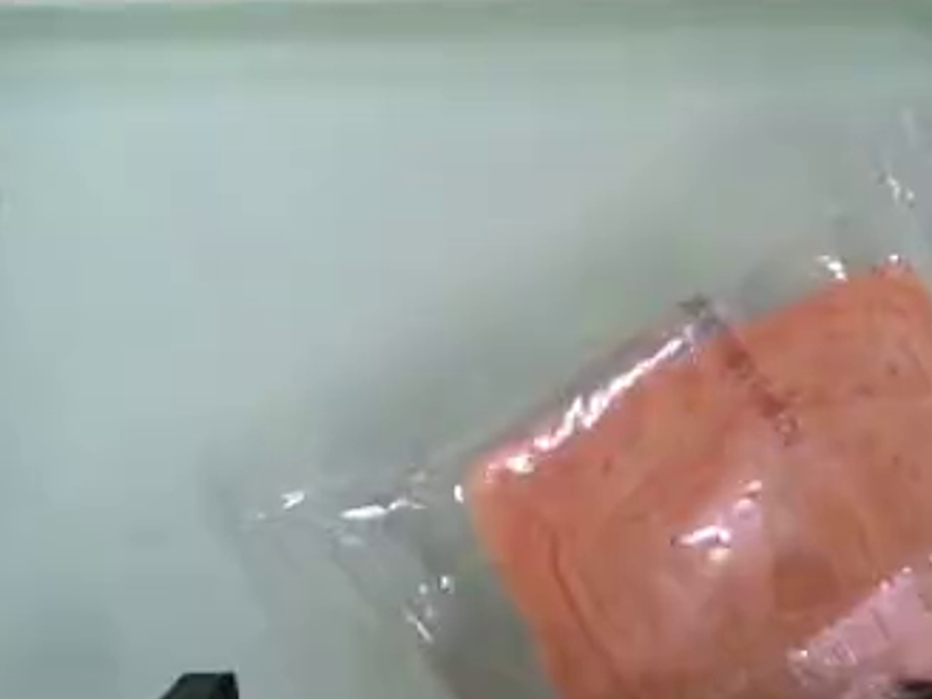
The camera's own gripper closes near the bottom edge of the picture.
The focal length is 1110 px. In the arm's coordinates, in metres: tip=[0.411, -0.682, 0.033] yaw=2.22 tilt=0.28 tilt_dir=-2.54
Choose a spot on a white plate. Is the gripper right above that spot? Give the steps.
White plate: pixel (52, 248)
Going straight down, the gripper lands at: (571, 694)
Gap right in the image ~ -0.099 m
Gap up in the image ~ 0.074 m
Image right, in the arm's axes = (cos(yaw), sin(yaw)) = (cos(2.22), sin(2.22)) = (-0.605, 0.797)
Image up, in the arm's axes = (-sin(yaw), cos(yaw)) = (-0.797, -0.605)
Move = gap right * image right + gap up * image up = -0.099 * (-0.605, 0.797) + 0.074 * (-0.797, -0.605) = (0.001, -0.124) m
New position = tip + move = (0.411, -0.682) + (0.001, -0.124) = (0.412, -0.806) m
Length of the move = sqrt(0.001**2 + (-0.124)**2) = 0.124 m
Lined up (within 0.02 m)? 0.124 >= 0.02, so no
